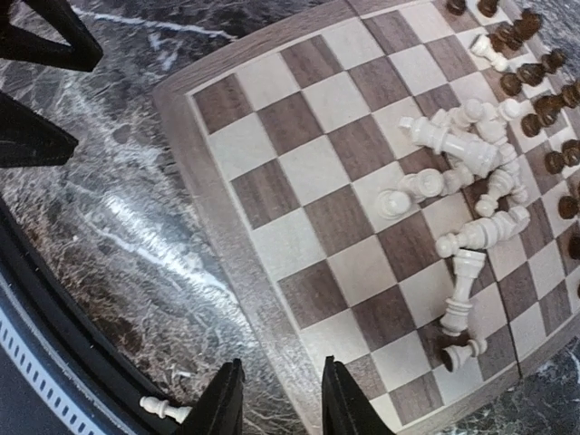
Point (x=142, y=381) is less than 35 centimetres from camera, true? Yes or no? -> yes
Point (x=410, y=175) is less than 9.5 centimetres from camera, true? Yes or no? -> no
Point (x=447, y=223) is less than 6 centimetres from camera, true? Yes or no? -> no
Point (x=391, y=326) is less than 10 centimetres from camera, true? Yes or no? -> no
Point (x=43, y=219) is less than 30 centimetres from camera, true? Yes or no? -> yes
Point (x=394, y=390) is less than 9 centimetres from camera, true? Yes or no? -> no
